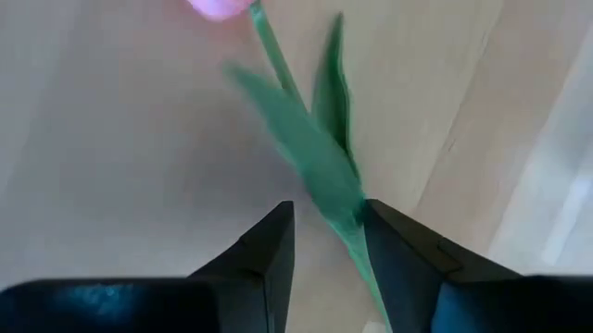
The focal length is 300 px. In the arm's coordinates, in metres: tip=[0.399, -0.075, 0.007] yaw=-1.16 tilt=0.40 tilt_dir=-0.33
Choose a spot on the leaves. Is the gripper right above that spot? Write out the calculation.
Leaves: pixel (355, 227)
Spot straight below the gripper: (315, 210)
Gap right in the picture ≈ 0.016 m
Gap up in the picture ≈ -0.007 m
Picture right, in the arm's axes = (cos(yaw), sin(yaw)) = (cos(-1.16), sin(-1.16)) = (0.399, -0.917)
Picture up, in the arm's axes = (-sin(yaw), cos(yaw)) = (0.917, 0.399)
Move = gap right × picture right + gap up × picture up = 0.016 × (0.399, -0.917) + (-0.007) × (0.917, 0.399) = (0.000, -0.017) m
Goal = tip + move = (0.399, -0.075) + (0.000, -0.017) = (0.399, -0.092) m
Distance to move = √(0.000² + (-0.017)²) = 0.017 m
Lined up (within 0.02 m)? 0.017 < 0.02, so yes
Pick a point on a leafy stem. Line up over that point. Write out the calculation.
Leafy stem: pixel (319, 152)
Spot straight below the gripper: (315, 210)
Gap right in the picture ≈ 0.001 m
Gap up in the picture ≈ 0.022 m
Picture right, in the arm's axes = (cos(yaw), sin(yaw)) = (cos(-1.16), sin(-1.16)) = (0.399, -0.917)
Picture up, in the arm's axes = (-sin(yaw), cos(yaw)) = (0.917, 0.399)
Move = gap right × picture right + gap up × picture up = 0.001 × (0.399, -0.917) + 0.022 × (0.917, 0.399) = (0.021, 0.008) m
Goal = tip + move = (0.399, -0.075) + (0.021, 0.008) = (0.420, -0.067) m
Distance to move = √(0.021² + 0.008²) = 0.022 m
Lined up before the move (within 0.02 m)? 0.022 ≥ 0.02, so no
